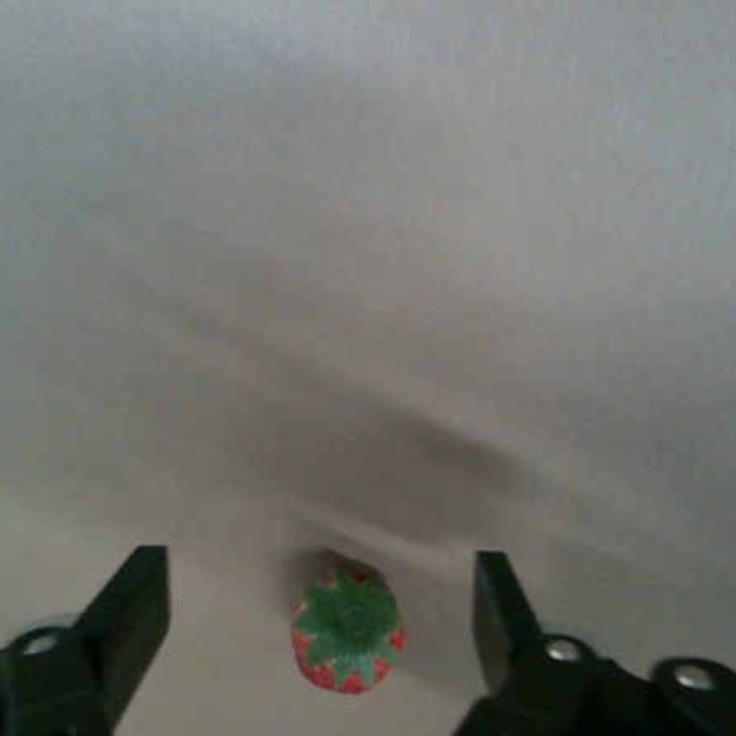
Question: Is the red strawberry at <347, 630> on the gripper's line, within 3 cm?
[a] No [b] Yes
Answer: [b]

